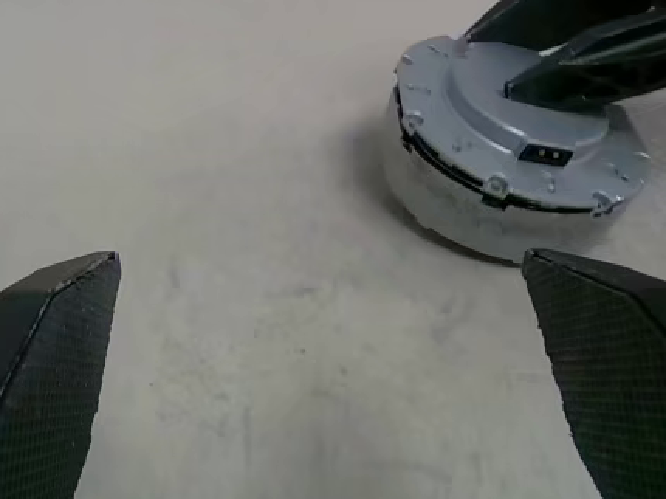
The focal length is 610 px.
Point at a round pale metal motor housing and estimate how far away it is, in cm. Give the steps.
Pixel: (507, 175)
Opposite edges: (391, 95), (621, 210)
Size in the image = √((621 − 391)² + (210 − 95)²) = 257 px
True size ≈ 7.8 cm
Distance = focal length × true size / size in the image = 610 × 7.8 / 257 = 18.5 cm
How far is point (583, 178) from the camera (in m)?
0.180
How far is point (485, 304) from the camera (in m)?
0.194
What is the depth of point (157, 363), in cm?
16.8
